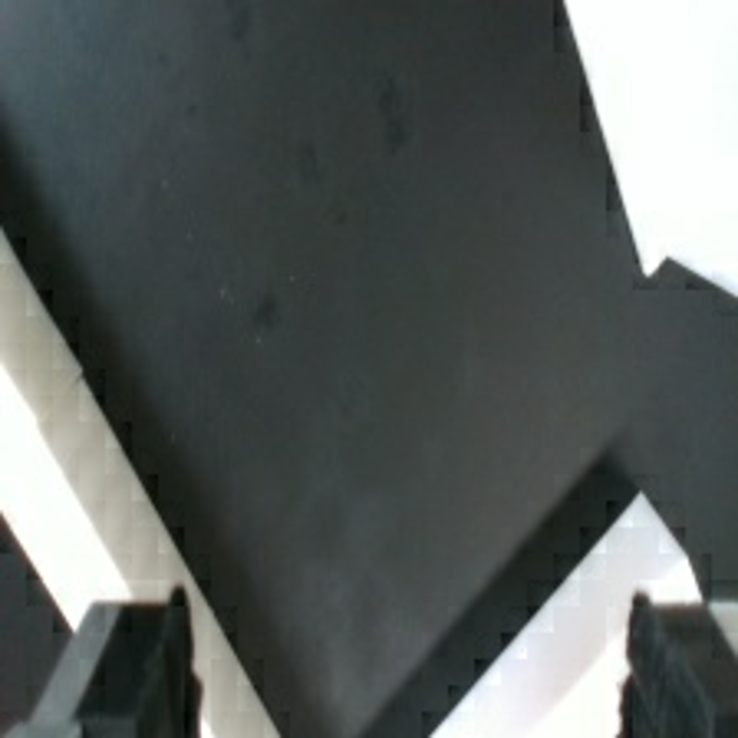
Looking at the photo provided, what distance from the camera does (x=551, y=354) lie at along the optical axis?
0.650 ft

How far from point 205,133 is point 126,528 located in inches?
3.23

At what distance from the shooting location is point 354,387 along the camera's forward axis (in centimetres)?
19.6

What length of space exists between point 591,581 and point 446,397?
0.230 feet

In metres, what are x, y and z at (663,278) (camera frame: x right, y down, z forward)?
(0.109, -0.018, 0.196)

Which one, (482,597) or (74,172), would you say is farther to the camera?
(482,597)

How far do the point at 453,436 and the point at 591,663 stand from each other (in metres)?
0.066

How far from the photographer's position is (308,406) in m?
0.196

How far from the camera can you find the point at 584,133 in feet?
0.609

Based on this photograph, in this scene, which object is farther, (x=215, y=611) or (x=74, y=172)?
(x=215, y=611)

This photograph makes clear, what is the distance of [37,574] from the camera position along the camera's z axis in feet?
0.661

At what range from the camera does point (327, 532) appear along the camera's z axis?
20.5cm

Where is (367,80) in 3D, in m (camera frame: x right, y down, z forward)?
(-0.002, -0.055, 0.179)

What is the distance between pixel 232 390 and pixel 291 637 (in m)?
0.063

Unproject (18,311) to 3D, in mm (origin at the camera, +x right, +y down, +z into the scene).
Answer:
(-118, -10, 173)

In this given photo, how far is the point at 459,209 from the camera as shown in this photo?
7.38 inches

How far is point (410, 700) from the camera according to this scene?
0.219m

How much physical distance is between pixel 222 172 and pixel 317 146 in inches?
1.32

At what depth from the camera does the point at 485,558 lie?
0.210 metres

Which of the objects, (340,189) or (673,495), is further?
(673,495)

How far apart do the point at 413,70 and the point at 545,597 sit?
12.9 centimetres
